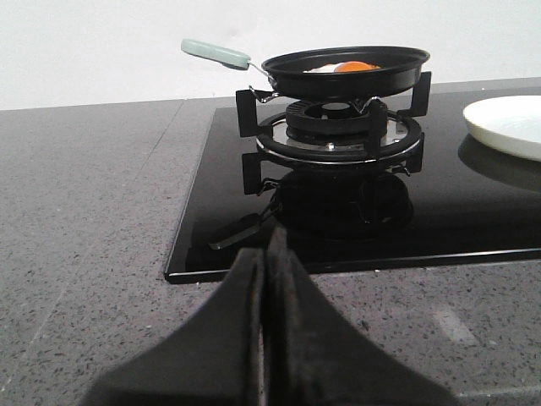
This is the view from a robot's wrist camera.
Please report the distance between the lens and point (401, 126). I need it in m. Number only.
0.460
Camera-wise, point (188, 257) or point (168, 156), which is closer?
point (188, 257)
Is it point (494, 258) or point (77, 68) that's closer to the camera?
point (494, 258)
